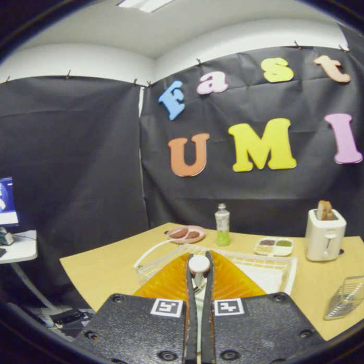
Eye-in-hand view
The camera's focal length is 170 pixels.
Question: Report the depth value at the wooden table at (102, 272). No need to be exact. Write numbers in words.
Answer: forty-four centimetres

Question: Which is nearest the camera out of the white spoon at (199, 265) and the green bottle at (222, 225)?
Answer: the white spoon

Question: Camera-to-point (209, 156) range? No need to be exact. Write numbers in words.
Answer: ninety-five centimetres

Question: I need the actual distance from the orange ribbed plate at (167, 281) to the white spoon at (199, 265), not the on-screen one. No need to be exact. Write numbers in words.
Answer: three centimetres

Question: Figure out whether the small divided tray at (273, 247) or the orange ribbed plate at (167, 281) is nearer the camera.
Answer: the orange ribbed plate

